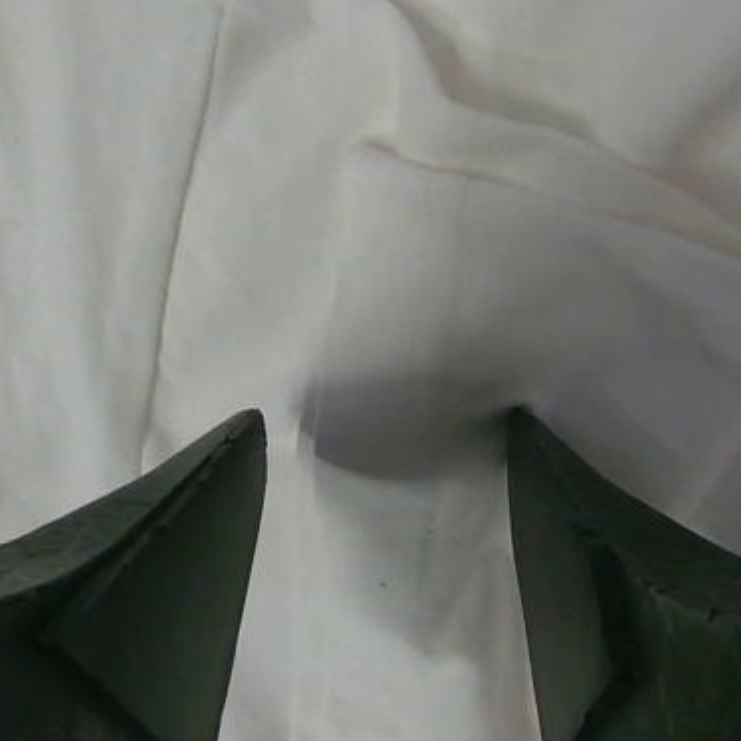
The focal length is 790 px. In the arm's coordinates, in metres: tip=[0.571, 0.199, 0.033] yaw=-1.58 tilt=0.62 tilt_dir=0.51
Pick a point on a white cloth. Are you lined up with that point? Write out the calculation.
White cloth: at (380, 150)
Going straight down, the gripper lands at: (390, 421)
Offset right in the image: about -0.002 m
Offset up in the image: about 0.051 m
Image right, in the arm's axes = (cos(yaw), sin(yaw)) = (cos(-1.58), sin(-1.58)) = (-0.009, -1.000)
Image up, in the arm's axes = (-sin(yaw), cos(yaw)) = (1.000, -0.009)
Move = offset right * image right + offset up * image up = -0.002 * (-0.009, -1.000) + 0.051 * (1.000, -0.009) = (0.051, 0.002) m
Goal = tip + move = (0.571, 0.199) + (0.051, 0.002) = (0.622, 0.201) m
Length of the move = sqrt(0.051^2 + 0.002^2) = 0.051 m
Lined up (within 0.02 m)? 0.051 >= 0.02, so no
